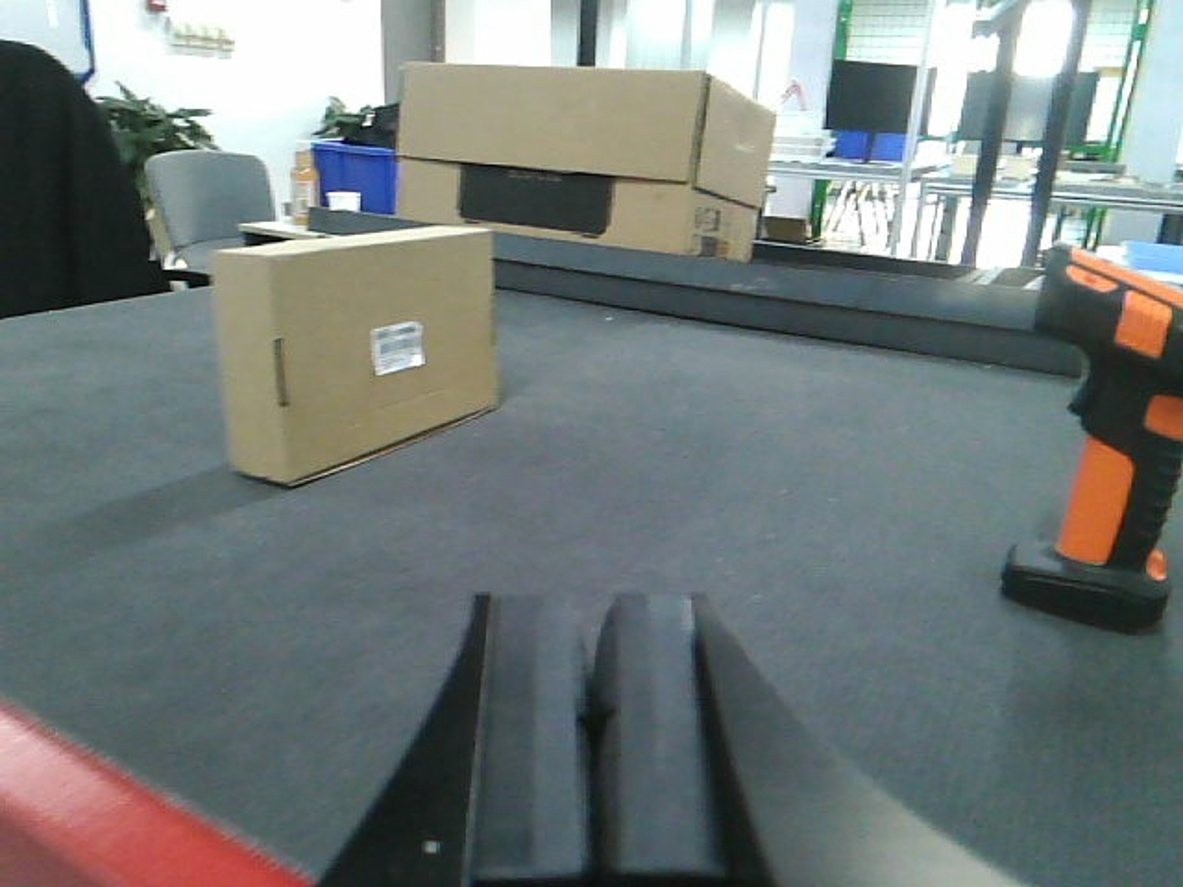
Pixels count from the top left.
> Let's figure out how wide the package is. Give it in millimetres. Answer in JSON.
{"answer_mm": 152}
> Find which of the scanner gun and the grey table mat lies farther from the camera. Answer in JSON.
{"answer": "grey table mat"}
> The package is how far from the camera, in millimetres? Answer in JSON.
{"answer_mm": 613}
